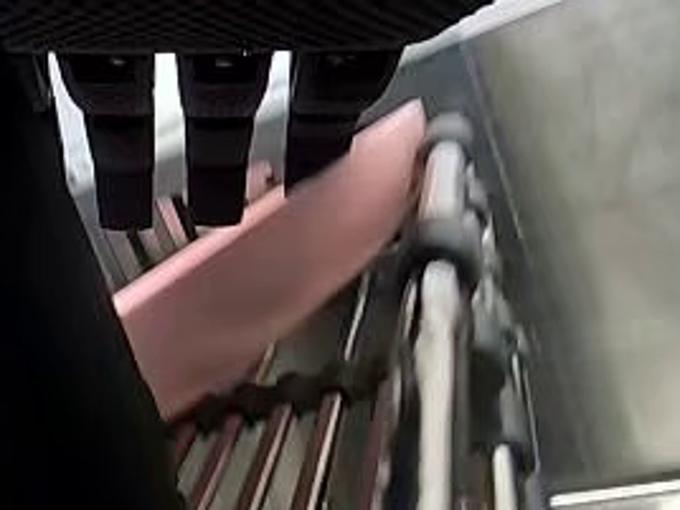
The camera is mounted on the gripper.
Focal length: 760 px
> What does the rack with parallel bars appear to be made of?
Apparently metal
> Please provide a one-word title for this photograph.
Rack
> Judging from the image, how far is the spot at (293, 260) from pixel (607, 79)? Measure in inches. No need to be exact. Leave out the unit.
7
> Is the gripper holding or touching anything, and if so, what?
The dark gripper fingers appear to be at or near a flat pink object, although contact is not clearly visible.
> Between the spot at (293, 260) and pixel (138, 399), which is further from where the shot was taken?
spot at (293, 260)
